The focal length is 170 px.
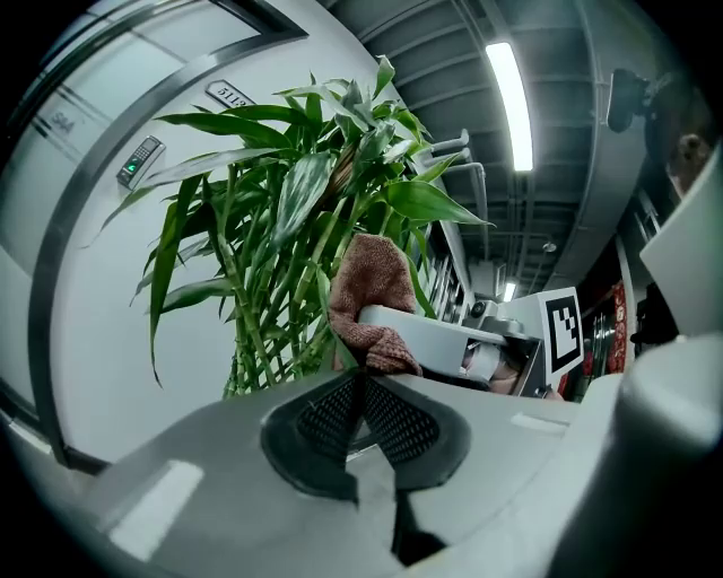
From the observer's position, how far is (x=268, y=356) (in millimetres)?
267

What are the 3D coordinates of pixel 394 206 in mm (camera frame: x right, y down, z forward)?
(60, -143, 280)

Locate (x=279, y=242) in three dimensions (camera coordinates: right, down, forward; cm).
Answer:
(-7.2, -4.1, 14.2)

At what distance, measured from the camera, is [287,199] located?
0.494 ft

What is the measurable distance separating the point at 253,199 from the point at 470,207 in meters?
2.75

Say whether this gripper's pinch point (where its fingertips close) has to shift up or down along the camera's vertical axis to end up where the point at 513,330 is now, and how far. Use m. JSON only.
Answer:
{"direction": "up", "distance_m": 0.022}

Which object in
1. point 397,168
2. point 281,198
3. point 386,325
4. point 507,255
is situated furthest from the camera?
point 507,255

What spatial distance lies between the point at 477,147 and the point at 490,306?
7.118 feet

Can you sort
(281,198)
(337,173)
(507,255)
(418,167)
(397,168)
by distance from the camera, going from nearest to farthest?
(281,198) < (337,173) < (397,168) < (418,167) < (507,255)

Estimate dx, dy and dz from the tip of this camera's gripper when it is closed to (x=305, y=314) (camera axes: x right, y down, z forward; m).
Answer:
(-0.098, -0.009, 0.161)

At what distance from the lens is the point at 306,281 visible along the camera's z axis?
0.24 metres

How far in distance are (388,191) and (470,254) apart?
3421mm

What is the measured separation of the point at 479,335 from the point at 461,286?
3452 mm

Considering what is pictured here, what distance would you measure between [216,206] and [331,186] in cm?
15.0

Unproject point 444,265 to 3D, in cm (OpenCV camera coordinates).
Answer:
(110.8, -28.7, 211.2)

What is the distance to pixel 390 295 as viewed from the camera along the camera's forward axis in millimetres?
119

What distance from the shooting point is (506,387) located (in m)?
0.09

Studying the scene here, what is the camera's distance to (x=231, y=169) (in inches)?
5.79

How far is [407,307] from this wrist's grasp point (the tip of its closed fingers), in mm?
48

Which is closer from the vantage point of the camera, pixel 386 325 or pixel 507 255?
pixel 386 325

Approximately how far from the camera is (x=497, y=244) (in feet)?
7.77

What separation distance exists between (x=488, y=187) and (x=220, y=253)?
260.6cm

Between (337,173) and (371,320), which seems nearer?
(371,320)

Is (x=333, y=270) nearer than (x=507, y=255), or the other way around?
(x=333, y=270)

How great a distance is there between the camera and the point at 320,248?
0.790 feet

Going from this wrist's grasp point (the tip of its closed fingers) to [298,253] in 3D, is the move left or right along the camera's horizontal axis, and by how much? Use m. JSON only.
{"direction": "left", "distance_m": 0.098}

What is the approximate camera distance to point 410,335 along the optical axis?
0.10m
